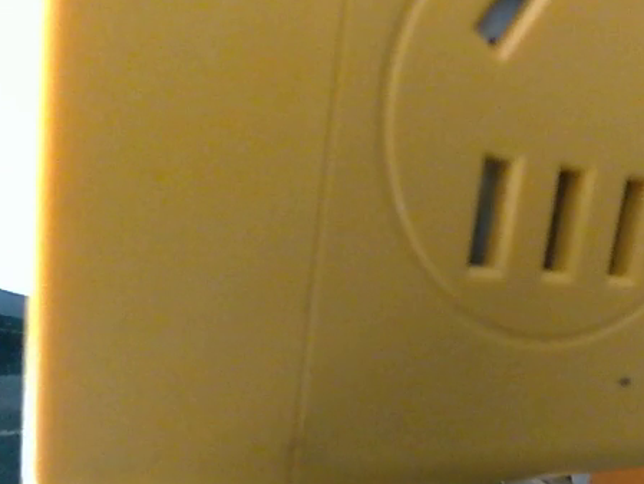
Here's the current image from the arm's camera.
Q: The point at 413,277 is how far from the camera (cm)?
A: 3.8
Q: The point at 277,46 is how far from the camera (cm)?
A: 3.5
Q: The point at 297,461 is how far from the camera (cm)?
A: 3.8
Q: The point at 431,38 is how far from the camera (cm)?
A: 3.7
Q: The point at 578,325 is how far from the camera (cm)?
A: 4.2
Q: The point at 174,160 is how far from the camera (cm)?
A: 3.4
